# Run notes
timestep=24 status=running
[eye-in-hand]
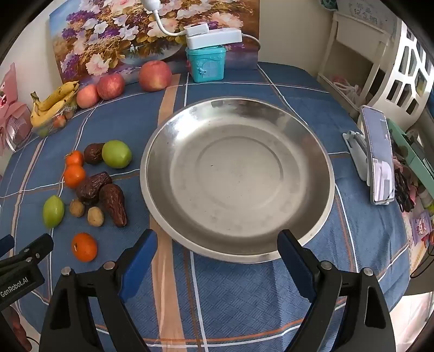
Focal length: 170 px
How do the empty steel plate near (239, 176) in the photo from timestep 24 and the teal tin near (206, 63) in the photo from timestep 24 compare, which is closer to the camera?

the empty steel plate

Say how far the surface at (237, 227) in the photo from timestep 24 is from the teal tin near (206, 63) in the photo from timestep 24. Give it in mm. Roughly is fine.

about 322 mm

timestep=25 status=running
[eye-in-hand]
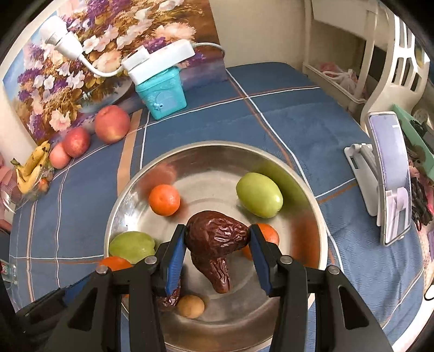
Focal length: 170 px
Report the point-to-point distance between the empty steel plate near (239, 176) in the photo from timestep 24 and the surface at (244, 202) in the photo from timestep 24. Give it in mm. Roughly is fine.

about 35 mm

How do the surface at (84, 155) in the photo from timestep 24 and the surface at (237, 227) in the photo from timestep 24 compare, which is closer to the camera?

the surface at (237, 227) in the photo from timestep 24

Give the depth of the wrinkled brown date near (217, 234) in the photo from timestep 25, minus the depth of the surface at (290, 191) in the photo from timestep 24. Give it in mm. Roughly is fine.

-87 mm

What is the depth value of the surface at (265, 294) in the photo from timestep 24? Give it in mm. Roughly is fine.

about 135 mm

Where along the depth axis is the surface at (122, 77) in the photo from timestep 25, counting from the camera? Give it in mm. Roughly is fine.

about 257 mm

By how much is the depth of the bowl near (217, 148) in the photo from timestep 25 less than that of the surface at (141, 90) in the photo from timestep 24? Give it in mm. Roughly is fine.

126 mm

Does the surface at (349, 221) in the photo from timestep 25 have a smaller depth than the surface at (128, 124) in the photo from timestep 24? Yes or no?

yes

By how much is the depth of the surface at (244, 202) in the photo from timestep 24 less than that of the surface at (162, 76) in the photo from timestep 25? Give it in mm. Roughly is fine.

35 mm

